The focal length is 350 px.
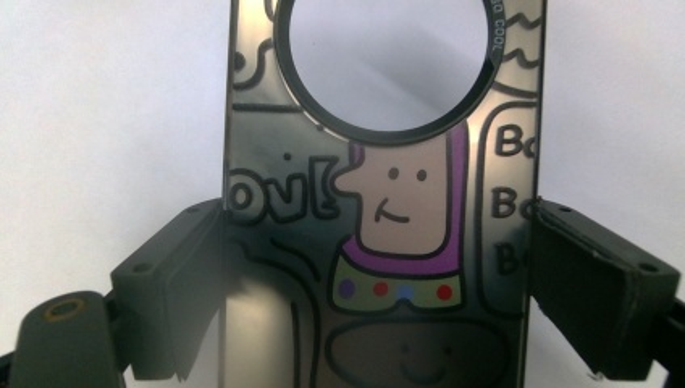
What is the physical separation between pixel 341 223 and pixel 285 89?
0.031m

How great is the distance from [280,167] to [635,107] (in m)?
0.131

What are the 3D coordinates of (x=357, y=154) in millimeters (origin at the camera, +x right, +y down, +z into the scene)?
(3, -8, 75)

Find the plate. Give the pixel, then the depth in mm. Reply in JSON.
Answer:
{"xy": [380, 202], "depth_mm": 75}

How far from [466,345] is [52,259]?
0.486 feet

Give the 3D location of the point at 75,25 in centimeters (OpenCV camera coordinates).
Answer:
(-11.5, -7.2, 15.0)

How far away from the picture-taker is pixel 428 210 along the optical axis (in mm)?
74

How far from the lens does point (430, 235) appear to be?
0.244 ft

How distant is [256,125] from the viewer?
76 millimetres

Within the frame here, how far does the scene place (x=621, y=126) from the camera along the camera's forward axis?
0.408 feet

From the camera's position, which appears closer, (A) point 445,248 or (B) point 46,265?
(A) point 445,248

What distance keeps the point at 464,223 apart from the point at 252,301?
49 millimetres

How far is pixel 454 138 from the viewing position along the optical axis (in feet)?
0.240

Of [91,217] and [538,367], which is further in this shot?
[91,217]

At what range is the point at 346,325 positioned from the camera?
76 mm

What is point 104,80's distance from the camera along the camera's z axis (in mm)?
144

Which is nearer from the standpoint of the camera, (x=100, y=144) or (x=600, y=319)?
(x=600, y=319)

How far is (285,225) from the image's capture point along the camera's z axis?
0.251 ft
